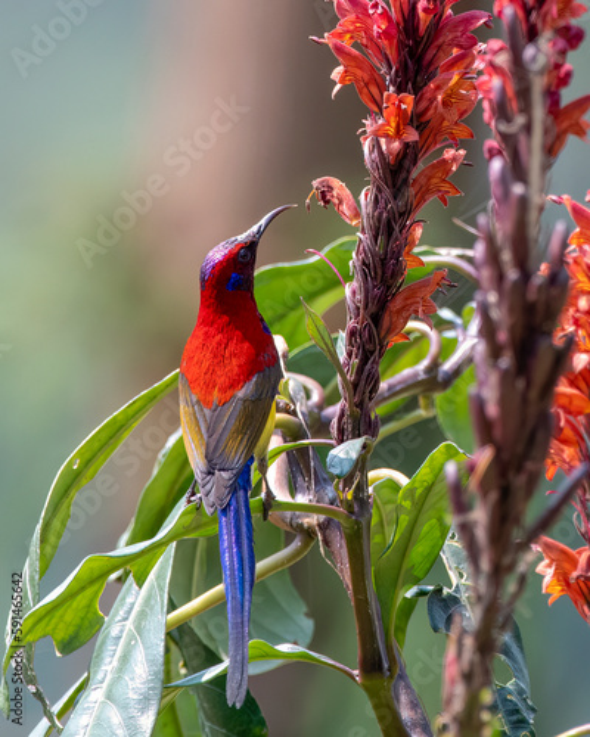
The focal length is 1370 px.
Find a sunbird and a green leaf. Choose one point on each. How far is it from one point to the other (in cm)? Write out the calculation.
Sunbird: at (232, 417), depth: about 39.3 cm
Green leaf: at (412, 538), depth: about 35.9 cm
Offset across the image: about 5.7 cm
Depth offset = 39.3 - 35.9 = 3.4 cm
Total distance = sqrt(offset across the image^2 + depth offset^2) = sqrt(5.7^2 + 3.4^2) = 6.6 cm
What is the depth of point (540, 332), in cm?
21.6
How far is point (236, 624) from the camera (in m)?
0.336
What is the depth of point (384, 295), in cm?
32.2
